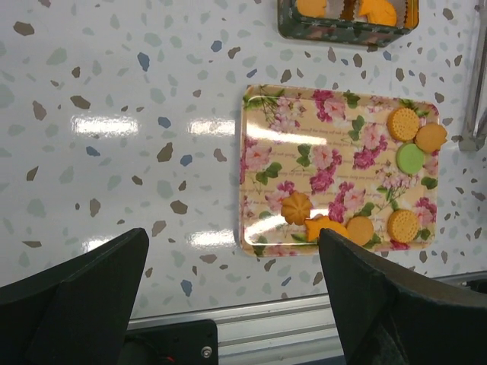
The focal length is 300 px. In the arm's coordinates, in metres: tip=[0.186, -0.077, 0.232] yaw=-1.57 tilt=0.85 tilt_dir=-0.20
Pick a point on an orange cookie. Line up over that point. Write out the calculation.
Orange cookie: at (403, 122)
Spot straight below the gripper: (199, 202)
Offset right in the image ≈ 0.281 m
Offset up in the image ≈ 0.111 m
Image right, in the arm's axes = (cos(yaw), sin(yaw)) = (cos(-1.57), sin(-1.57)) = (0.001, -1.000)
Image up, in the arm's axes = (-sin(yaw), cos(yaw)) = (1.000, 0.001)
Move = offset right × image right + offset up × image up = 0.281 × (0.001, -1.000) + 0.111 × (1.000, 0.001) = (0.111, -0.281) m
Target = tip + move = (0.186, -0.077) + (0.111, -0.281) = (0.297, -0.358) m
Distance to move = √(0.111² + (-0.281)²) = 0.302 m
Lined up before the move (within 0.02 m)? 0.302 ≥ 0.02, so no
